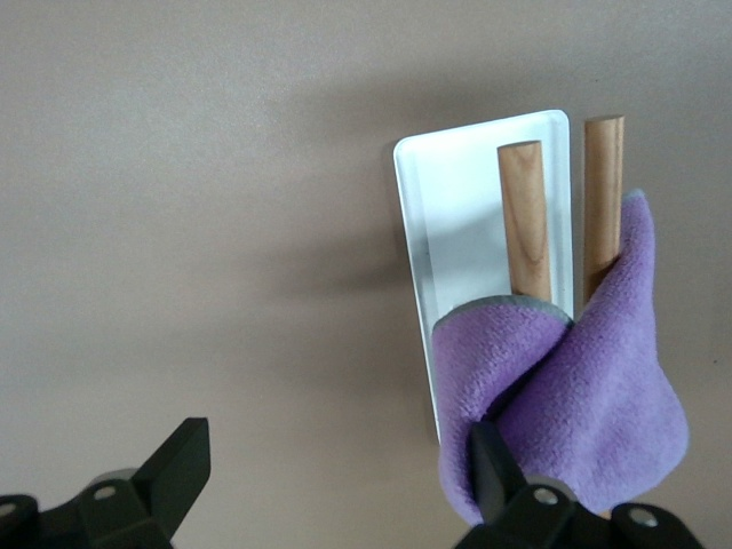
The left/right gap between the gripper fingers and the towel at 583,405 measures 9 centimetres to the right.
